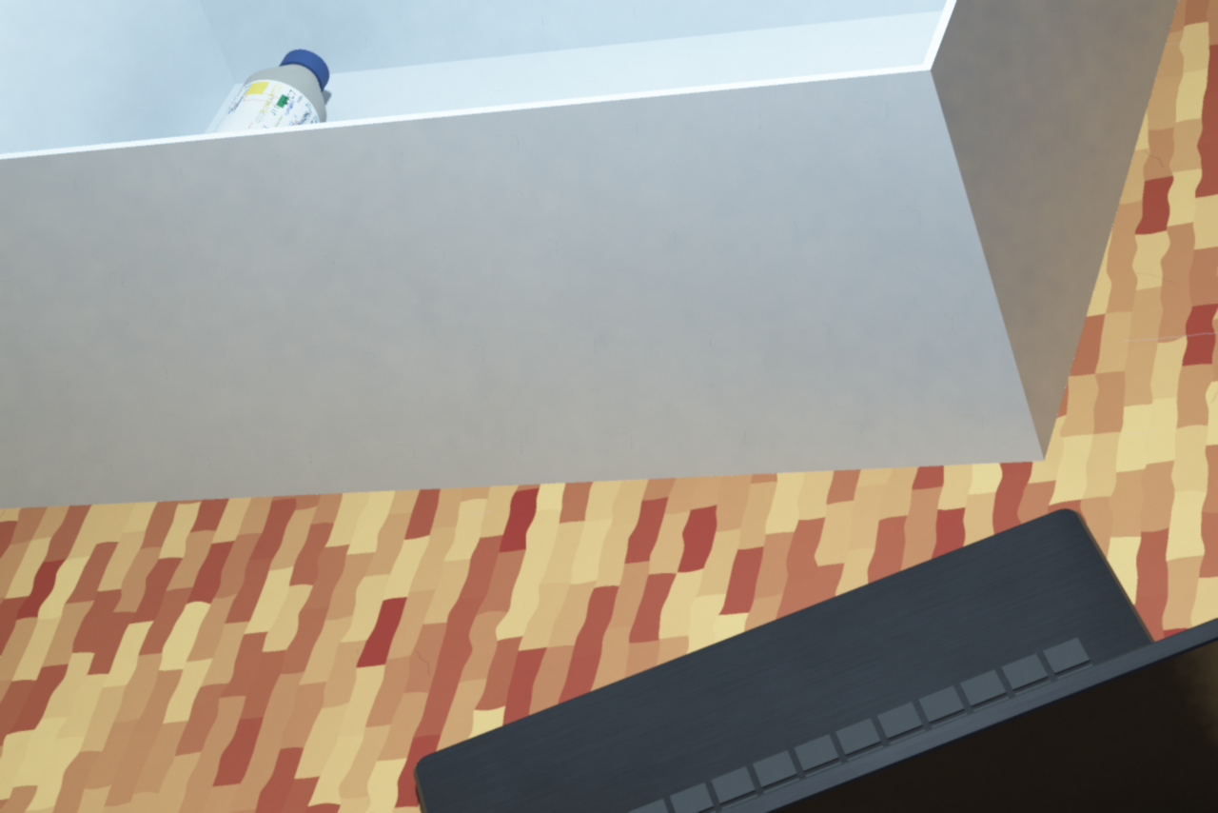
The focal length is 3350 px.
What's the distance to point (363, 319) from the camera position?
1.62m
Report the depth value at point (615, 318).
1.57m
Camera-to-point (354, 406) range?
1.66m
